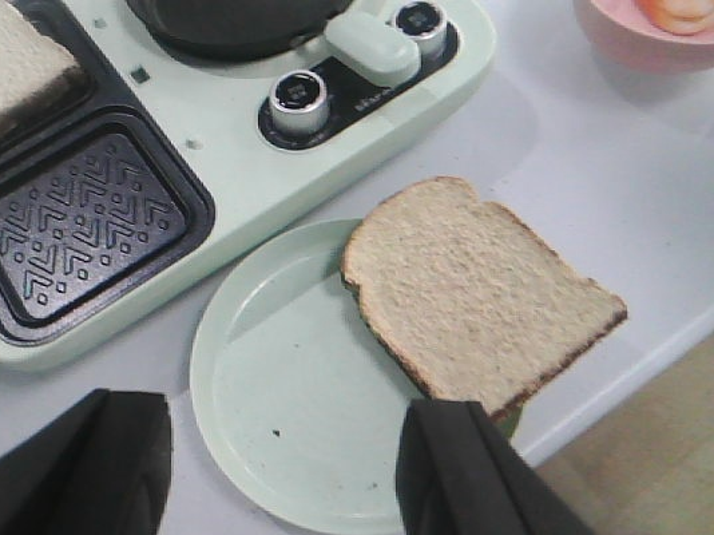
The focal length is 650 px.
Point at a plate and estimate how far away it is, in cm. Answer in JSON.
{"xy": [301, 400], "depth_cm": 37.4}
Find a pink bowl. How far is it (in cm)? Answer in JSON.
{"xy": [615, 26], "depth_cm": 39.2}
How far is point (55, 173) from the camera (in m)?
0.39
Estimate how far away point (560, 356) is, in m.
0.34
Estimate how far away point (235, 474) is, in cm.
34.8
